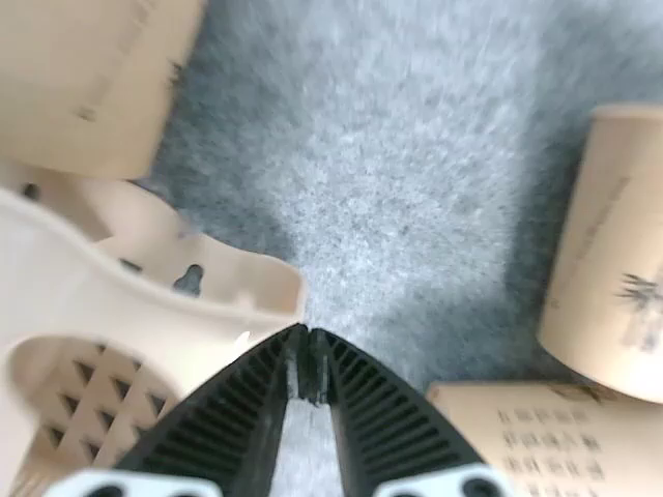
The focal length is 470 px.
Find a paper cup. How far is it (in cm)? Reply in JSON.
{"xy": [602, 323], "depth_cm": 16.5}
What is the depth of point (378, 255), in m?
0.195
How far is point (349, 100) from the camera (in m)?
0.183
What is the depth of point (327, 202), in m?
0.190
